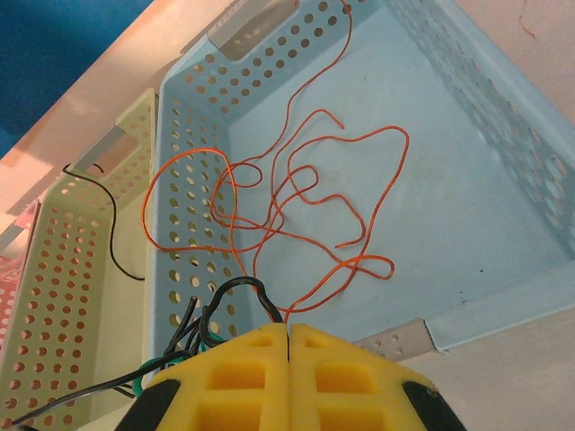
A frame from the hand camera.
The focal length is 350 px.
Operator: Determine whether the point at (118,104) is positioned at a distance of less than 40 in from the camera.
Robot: yep
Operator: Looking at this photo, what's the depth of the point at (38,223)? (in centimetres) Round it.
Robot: 39 cm
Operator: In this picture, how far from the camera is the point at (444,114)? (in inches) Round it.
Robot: 9 in
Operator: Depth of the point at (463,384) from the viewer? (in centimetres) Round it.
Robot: 17 cm
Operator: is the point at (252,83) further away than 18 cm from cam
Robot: yep
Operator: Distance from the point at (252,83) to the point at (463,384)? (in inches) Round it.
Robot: 11 in
